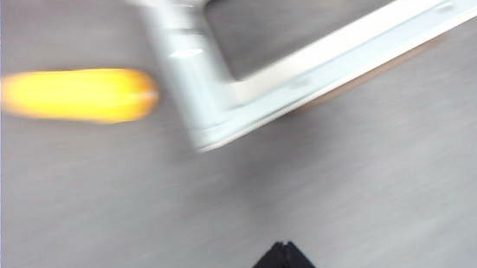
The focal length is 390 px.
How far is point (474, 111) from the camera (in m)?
0.333
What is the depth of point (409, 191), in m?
0.324
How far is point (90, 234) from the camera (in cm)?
34.3
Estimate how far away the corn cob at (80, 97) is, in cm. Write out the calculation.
Actual span: about 4.3 cm
Edge pixels: (80, 69), (80, 120)
Apparent span = 120 - 69 = 51 px
Depth = focal length * actual span / apparent span = 390 * 4.3 / 51 = 32.9 cm
